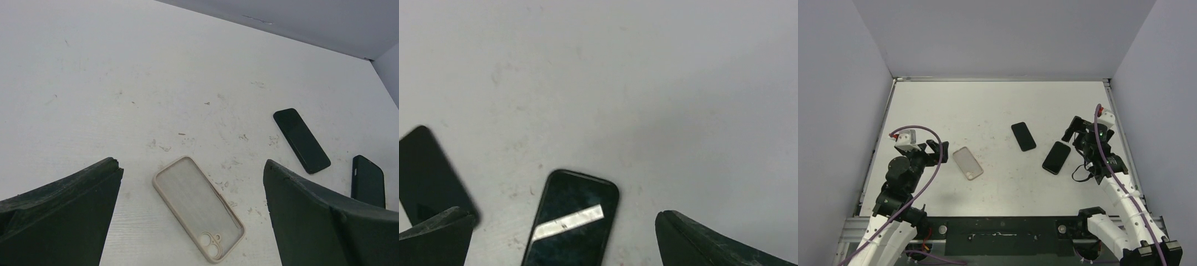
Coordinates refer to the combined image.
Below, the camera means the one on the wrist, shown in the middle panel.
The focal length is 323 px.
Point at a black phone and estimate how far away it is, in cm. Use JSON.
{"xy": [566, 251], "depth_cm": 31.0}
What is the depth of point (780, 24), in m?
0.317
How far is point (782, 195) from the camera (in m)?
0.287
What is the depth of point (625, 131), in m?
0.332
